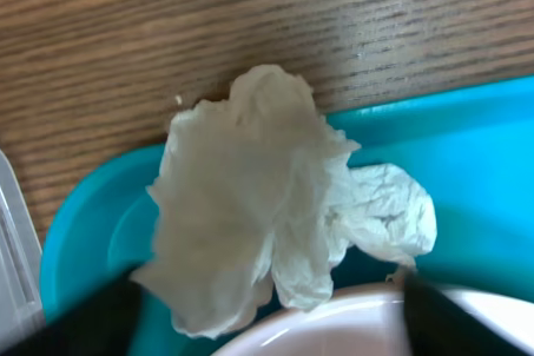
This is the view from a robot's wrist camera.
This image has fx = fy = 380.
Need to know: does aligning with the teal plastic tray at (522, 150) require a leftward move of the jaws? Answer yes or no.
No.
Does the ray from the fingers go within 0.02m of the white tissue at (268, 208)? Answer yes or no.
Yes.
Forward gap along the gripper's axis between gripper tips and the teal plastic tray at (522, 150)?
39mm.
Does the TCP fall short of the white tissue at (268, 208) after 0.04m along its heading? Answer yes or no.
No.
